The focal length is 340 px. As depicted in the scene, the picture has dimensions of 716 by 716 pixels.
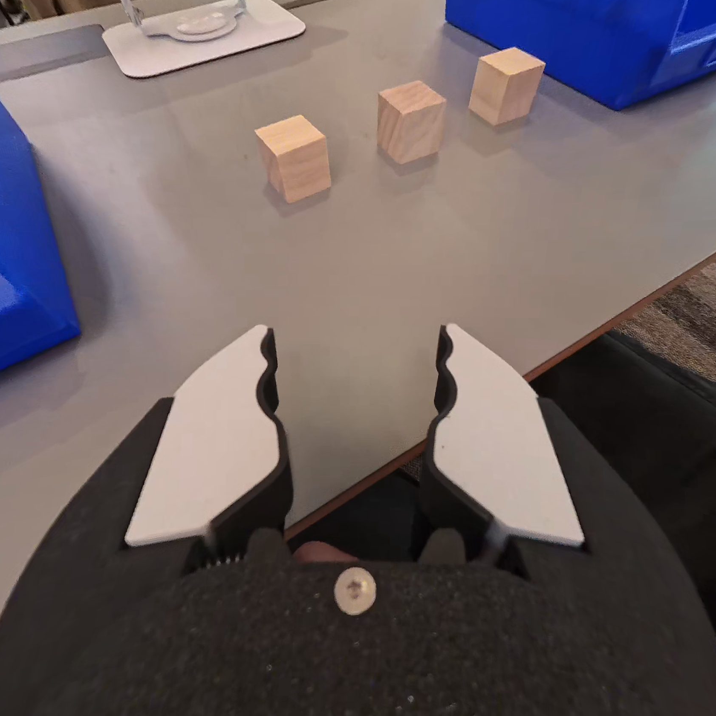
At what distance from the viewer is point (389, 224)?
0.816 feet

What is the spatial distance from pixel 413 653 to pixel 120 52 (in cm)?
60.8

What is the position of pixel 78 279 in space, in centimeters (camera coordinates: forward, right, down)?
(23.4, -19.0, -5.4)

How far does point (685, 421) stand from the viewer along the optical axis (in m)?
0.317

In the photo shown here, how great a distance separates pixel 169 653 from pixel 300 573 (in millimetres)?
18

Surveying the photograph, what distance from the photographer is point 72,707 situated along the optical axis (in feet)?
0.131

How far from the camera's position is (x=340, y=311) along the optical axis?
0.697 feet

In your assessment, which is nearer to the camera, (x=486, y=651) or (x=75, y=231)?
(x=486, y=651)

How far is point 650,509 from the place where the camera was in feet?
0.922

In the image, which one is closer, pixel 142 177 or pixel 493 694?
pixel 493 694

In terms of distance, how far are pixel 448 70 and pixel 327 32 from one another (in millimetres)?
177

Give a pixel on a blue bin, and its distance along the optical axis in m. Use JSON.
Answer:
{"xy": [593, 18], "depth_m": 0.285}

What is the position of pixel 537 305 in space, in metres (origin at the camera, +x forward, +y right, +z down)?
(0.208, 0.110, -0.032)

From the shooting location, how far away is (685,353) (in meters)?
0.986

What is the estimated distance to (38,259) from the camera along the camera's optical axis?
19.7cm

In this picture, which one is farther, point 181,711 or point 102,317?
point 102,317

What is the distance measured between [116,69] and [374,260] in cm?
42.4

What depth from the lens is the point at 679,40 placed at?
0.859 ft
